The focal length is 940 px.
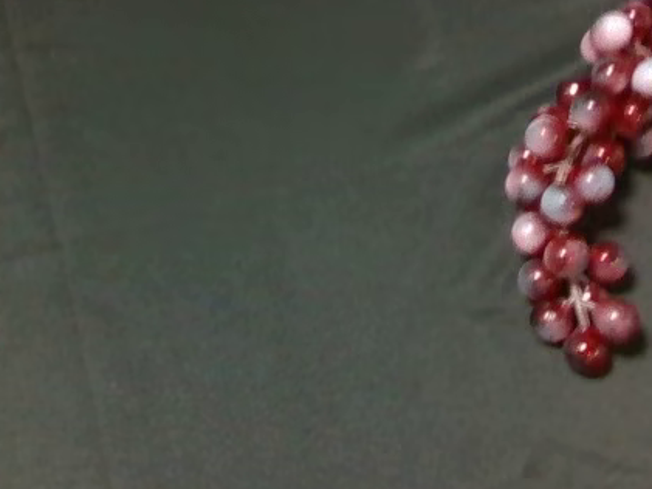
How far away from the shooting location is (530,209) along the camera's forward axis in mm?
429

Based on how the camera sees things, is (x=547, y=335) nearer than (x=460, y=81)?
Yes

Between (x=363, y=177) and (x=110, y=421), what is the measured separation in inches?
6.35

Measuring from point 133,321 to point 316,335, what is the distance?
8.1 cm

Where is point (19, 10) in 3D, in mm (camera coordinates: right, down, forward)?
(-157, -121, 481)

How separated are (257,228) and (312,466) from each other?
11.2cm

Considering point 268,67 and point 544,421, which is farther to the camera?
point 268,67

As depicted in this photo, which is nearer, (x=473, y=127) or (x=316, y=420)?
(x=316, y=420)

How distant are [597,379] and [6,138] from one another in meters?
0.295

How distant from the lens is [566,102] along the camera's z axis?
433mm

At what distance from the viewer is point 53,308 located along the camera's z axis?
1.371 ft

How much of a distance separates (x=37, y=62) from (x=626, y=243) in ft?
0.979

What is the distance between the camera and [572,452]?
0.403 meters

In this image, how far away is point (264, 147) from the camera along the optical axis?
0.455 m

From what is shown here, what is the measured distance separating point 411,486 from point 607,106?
18.7cm

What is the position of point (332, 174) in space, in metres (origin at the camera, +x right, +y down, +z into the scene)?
(0.003, -0.034, 0.451)

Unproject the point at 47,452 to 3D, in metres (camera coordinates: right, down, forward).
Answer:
(-0.116, 0.087, 0.393)

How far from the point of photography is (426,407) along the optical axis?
40.7 cm

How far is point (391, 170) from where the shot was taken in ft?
1.485

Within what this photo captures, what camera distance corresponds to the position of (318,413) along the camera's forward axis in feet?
1.326

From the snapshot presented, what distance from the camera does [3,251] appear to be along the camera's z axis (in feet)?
1.404
